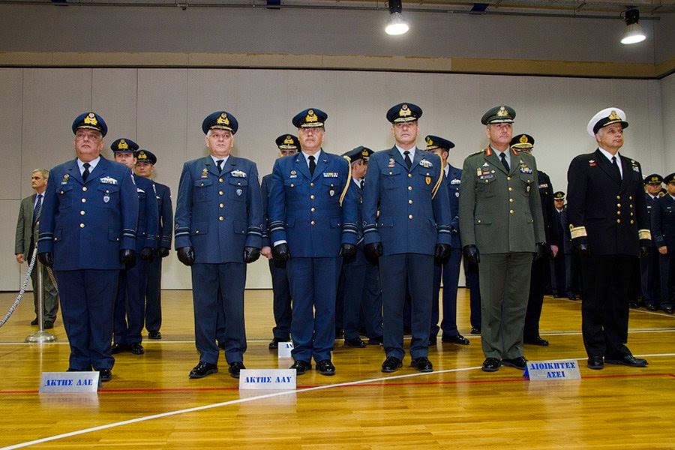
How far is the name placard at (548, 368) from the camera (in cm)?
402.7
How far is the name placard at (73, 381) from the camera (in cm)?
381.8
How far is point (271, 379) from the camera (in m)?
3.84
